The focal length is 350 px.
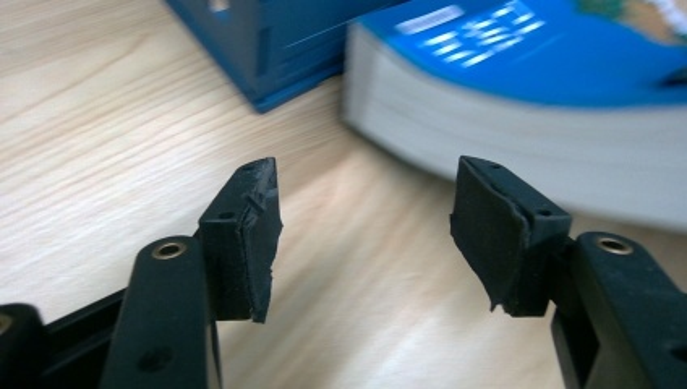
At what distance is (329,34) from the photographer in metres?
0.156

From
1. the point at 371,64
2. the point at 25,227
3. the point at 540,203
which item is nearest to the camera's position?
the point at 540,203

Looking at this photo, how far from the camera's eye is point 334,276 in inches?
5.64

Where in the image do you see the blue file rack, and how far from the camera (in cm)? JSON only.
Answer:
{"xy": [284, 41], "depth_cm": 14.0}

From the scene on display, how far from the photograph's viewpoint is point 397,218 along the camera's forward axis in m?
0.161

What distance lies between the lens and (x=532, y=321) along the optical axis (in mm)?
158

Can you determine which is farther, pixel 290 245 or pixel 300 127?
pixel 300 127

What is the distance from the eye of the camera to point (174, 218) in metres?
0.137

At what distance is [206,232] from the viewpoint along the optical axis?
74 mm

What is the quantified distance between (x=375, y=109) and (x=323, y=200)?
0.160 feet

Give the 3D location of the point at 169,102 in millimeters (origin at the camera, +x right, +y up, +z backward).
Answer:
(-77, 41, -156)

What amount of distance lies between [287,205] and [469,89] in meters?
0.089

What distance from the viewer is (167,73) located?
16.2 centimetres

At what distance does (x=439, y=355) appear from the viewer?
0.463 ft

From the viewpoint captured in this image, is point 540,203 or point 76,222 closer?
point 540,203

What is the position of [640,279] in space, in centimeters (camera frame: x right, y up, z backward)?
(5.3, -1.5, -6.1)

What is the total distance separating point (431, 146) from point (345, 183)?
42 mm

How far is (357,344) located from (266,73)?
0.116 m
